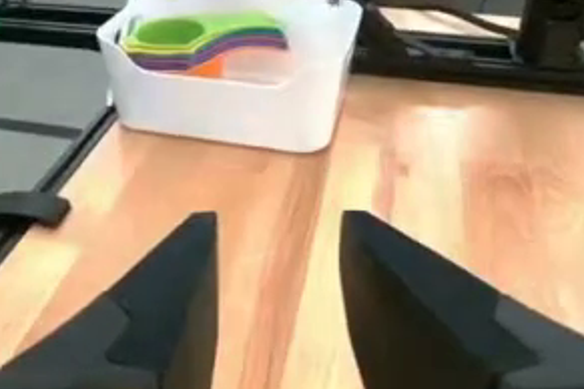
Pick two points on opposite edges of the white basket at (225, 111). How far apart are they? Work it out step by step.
Physical size ≈ 18.8 cm
Edge pixels: (101, 49), (346, 79)
Apparent size = sqrt((346 - 101)^2 + (79 - 49)^2) = 247 px
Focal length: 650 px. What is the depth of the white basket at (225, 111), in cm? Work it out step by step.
Distance = focal length * physical size / apparent size = 650 * 18.8 / 247 = 49.5 cm
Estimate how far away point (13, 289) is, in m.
0.371
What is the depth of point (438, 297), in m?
0.073
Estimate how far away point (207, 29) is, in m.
0.527
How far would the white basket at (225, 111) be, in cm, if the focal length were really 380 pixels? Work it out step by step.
Distance = focal length * physical size / apparent size = 380 * 18.8 / 247 = 28.9 cm
